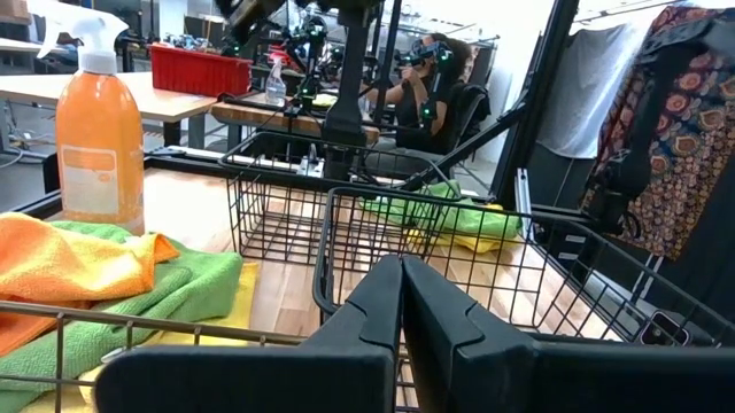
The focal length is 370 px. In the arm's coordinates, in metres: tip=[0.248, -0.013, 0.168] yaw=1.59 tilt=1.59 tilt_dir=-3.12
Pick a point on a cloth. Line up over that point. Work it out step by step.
Cloth: at (67, 269)
Spot straight below the gripper: below the picture
Gap right in the picture ≈ -0.229 m
Gap up in the picture ≈ 0.154 m
Picture right, in the arm's axes = (cos(yaw), sin(yaw)) = (cos(1.59), sin(1.59)) = (-0.019, 1.000)
Picture up, in the arm's axes = (-sin(yaw), cos(yaw)) = (-1.000, -0.019)
Move = gap right × picture right + gap up × picture up = -0.229 × (-0.019, 1.000) + 0.154 × (-1.000, -0.019) = (-0.150, -0.232) m
Target = tip + move = (0.248, -0.013) + (-0.150, -0.232) = (0.098, -0.245) m
Distance to move = √((-0.150)² + (-0.232)²) = 0.276 m
Lined up already (within 0.02 m)? 0.276 ≥ 0.02, so no
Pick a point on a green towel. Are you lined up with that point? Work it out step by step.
Green towel: at (192, 294)
Spot straight below the gripper: below the picture
Gap right in the picture ≈ -0.146 m
Gap up in the picture ≈ 0.183 m
Picture right, in the arm's axes = (cos(yaw), sin(yaw)) = (cos(1.59), sin(1.59)) = (-0.019, 1.000)
Picture up, in the arm's axes = (-sin(yaw), cos(yaw)) = (-1.000, -0.019)
Move = gap right × picture right + gap up × picture up = -0.146 × (-0.019, 1.000) + 0.183 × (-1.000, -0.019) = (-0.180, -0.149) m
Target = tip + move = (0.248, -0.013) + (-0.180, -0.149) = (0.068, -0.162) m
Distance to move = √((-0.180)² + (-0.149)²) = 0.234 m
Lined up (within 0.02 m)? 0.234 ≥ 0.02, so no
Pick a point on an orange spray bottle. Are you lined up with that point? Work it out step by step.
Orange spray bottle: at (98, 115)
Spot straight below the gripper: below the picture
Gap right in the picture ≈ -0.301 m
Gap up in the picture ≈ 0.304 m
Picture right, in the arm's axes = (cos(yaw), sin(yaw)) = (cos(1.59), sin(1.59)) = (-0.019, 1.000)
Picture up, in the arm's axes = (-sin(yaw), cos(yaw)) = (-1.000, -0.019)
Move = gap right × picture right + gap up × picture up = -0.301 × (-0.019, 1.000) + 0.304 × (-1.000, -0.019) = (-0.298, -0.307) m
Target = tip + move = (0.248, -0.013) + (-0.298, -0.307) = (-0.050, -0.320) m
Distance to move = √((-0.298)² + (-0.307)²) = 0.428 m
Lined up (within 0.02 m)? 0.428 ≥ 0.02, so no
